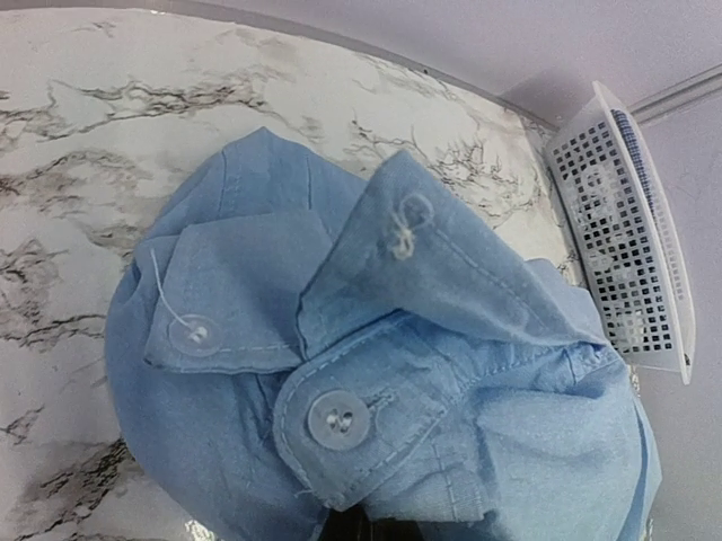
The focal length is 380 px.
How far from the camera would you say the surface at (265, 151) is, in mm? Estimated at 181mm.
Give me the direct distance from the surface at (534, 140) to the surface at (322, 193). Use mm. approx 332mm
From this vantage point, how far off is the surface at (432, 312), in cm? Roughly 9.7cm from the viewpoint.
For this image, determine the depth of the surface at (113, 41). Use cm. Its depth is about 14.5cm.
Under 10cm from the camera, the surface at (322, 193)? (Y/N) N
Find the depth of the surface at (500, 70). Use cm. 35.3cm or so.
